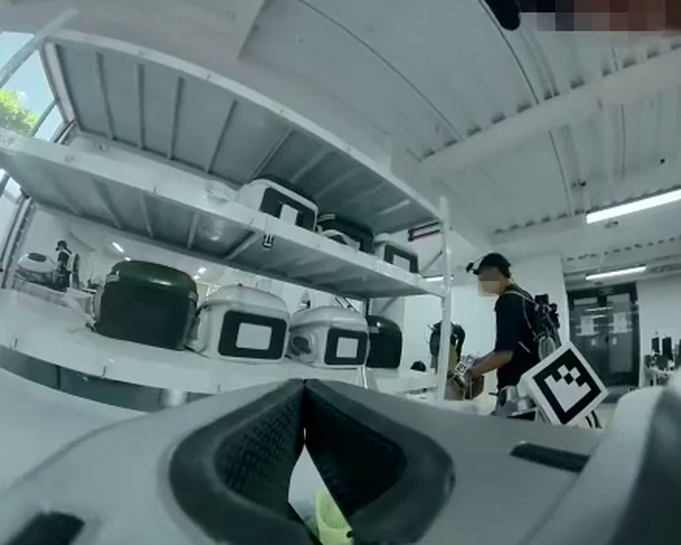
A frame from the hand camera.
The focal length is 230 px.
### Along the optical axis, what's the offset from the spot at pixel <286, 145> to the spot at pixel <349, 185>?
About 24.8 centimeters.

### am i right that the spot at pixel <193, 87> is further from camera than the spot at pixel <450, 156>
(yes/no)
No.

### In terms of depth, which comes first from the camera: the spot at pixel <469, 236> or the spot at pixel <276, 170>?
The spot at pixel <276, 170>.

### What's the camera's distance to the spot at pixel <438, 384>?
About 106.9 centimeters.

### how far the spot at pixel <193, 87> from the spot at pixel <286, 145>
About 41.2 centimeters.

